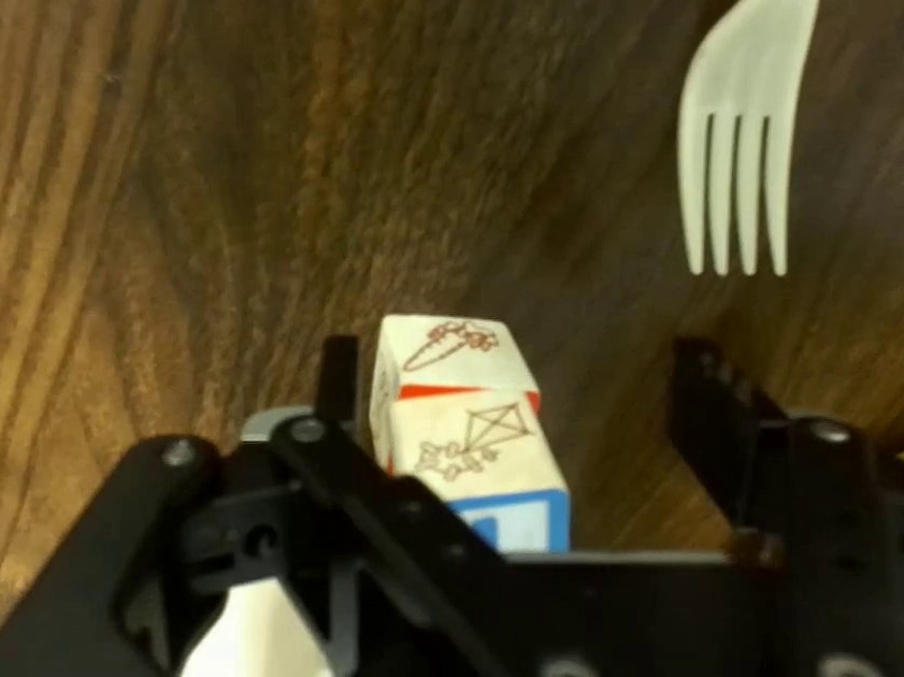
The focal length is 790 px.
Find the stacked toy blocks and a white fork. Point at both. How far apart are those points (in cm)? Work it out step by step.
Stacked toy blocks: at (475, 429), depth ≈ 15.1 cm
White fork: at (749, 107), depth ≈ 16.7 cm
Offset in the image plane ≈ 8.9 cm
Depth offset = 16.7 - 15.1 = 1.6 cm
Straight-line distance = sqrt(offset in the image plane^2 + depth offset^2) = sqrt(8.9^2 + 1.6^2) = 9.0 cm
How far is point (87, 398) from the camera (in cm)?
18.8
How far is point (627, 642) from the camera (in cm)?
8.2
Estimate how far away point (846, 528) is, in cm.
9.2
